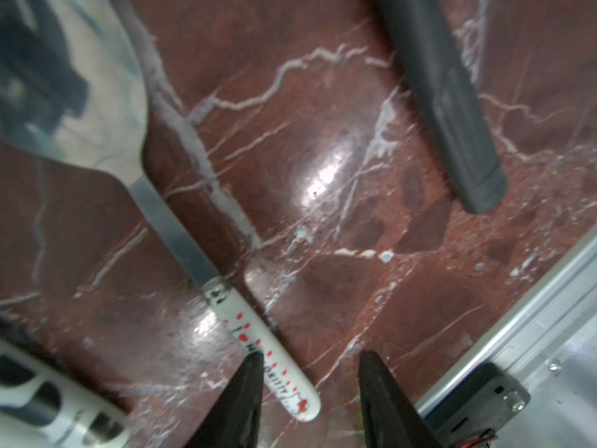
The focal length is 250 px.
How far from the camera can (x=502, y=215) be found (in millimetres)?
114

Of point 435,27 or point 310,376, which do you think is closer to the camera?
point 435,27

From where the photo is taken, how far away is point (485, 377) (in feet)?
0.534

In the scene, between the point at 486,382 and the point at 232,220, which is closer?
the point at 232,220

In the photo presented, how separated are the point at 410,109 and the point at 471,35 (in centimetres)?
2.8

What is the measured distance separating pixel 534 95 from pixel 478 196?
44mm

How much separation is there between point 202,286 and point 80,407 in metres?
0.058

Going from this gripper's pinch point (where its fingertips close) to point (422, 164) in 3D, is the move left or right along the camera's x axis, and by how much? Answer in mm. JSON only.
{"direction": "right", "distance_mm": 42}

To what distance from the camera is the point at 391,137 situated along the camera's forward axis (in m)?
0.086

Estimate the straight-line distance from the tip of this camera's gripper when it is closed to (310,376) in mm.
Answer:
38

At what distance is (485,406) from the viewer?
17.3 cm

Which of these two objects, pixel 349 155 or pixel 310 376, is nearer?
pixel 349 155

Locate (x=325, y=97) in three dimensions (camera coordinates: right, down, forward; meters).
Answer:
(0.008, -0.036, 0.075)

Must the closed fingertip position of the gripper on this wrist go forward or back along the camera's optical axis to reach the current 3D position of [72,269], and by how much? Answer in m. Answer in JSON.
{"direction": "back", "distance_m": 0.017}

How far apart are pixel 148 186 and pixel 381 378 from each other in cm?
8.6

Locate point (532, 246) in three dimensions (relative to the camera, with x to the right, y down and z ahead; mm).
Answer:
(127, 11, 129)

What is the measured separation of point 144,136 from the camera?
6.8 cm

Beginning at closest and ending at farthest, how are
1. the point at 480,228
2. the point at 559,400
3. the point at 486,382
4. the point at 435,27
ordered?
the point at 435,27 → the point at 480,228 → the point at 486,382 → the point at 559,400

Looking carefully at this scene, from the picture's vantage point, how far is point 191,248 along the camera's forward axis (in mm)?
83

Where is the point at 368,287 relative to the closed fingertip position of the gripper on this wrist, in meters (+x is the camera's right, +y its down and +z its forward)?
(0.026, -0.023, 0.016)

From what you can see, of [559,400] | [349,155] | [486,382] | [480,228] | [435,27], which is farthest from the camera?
[559,400]

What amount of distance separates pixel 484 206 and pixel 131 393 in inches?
6.04

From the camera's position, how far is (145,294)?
88 mm

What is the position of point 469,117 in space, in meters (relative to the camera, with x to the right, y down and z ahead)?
(0.054, -0.031, 0.076)

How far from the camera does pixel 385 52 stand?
0.074 metres

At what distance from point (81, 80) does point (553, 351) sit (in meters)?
0.295

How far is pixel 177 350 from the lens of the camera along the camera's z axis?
0.328ft
